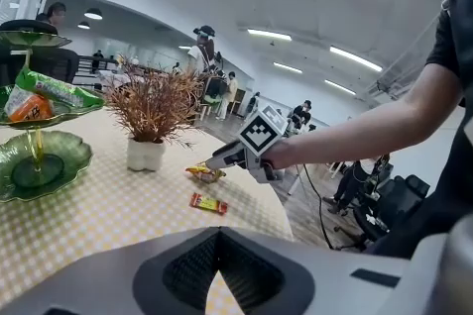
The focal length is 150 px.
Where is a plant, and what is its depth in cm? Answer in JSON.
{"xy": [155, 106], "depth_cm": 25.7}
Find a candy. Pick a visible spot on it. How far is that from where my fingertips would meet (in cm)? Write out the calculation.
Where the fingertips would meet: pixel (228, 224), depth ≈ 11.0 cm
Candy: pixel (199, 201), depth ≈ 32.5 cm
Ahead = object depth - fingertip depth = 32.5 - 11.0 = 21.5 cm
Right of the fingertips ≈ -4.8 cm
Down from the fingertips ≈ 4.9 cm
Total distance = √(ahead² + right² + down²) = √(21.5² + (-4.8)² + 4.9²) = 22.6 cm
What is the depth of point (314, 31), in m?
2.82
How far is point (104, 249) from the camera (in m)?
0.17
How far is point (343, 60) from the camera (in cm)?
332.5
